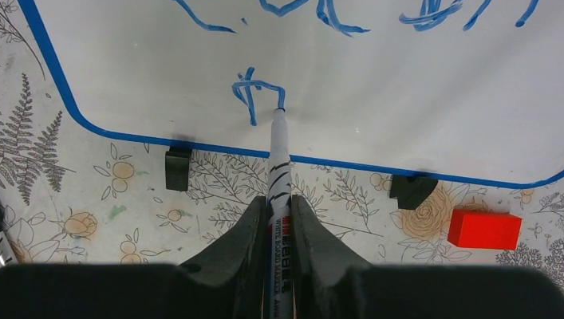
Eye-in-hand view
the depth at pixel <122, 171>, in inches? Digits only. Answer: 8.5
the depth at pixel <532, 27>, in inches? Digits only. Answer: 5.4
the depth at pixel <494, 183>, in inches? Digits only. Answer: 9.6
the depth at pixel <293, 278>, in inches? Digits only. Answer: 4.2
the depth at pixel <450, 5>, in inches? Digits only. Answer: 5.1
